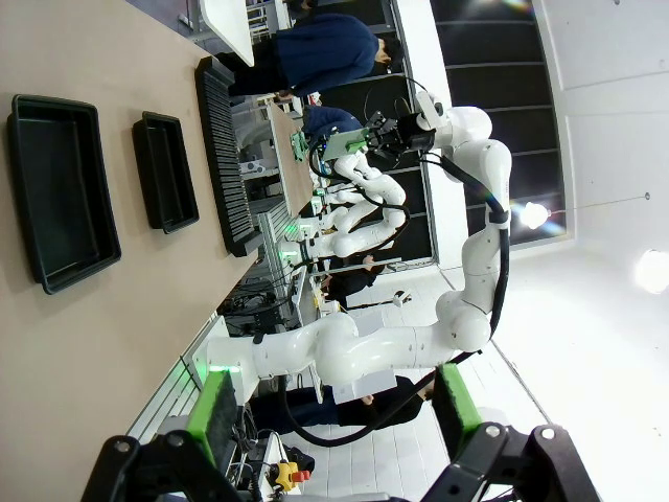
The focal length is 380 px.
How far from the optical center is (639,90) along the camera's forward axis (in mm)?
2961

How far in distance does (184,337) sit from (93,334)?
0.228 meters

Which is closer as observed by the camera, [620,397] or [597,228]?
[620,397]

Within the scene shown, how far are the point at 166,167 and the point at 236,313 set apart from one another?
1.711m

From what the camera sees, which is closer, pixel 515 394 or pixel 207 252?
pixel 207 252

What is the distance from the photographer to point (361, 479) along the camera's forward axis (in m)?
2.628

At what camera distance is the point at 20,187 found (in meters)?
0.249

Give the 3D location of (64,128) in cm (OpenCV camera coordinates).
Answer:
(-30.7, -14.5, 33.3)

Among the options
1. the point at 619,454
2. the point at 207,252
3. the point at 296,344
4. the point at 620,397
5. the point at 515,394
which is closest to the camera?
the point at 207,252

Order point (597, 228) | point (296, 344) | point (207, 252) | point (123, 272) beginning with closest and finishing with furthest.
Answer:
point (123, 272) < point (207, 252) < point (296, 344) < point (597, 228)

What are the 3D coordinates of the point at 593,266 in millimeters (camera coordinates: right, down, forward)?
(3627, 138, 4444)

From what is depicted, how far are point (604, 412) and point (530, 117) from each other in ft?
13.905

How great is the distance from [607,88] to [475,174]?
455.3cm

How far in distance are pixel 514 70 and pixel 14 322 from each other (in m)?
6.065

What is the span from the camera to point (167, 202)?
0.587 m

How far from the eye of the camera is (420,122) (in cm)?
69.6

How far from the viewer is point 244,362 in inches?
35.62

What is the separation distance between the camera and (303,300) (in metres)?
2.226

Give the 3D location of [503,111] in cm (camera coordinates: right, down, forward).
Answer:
(248.0, -213.4, 490.8)

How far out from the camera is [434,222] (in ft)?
18.006

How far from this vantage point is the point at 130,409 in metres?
0.390

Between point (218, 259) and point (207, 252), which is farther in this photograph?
point (218, 259)

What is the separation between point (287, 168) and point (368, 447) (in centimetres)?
234.9
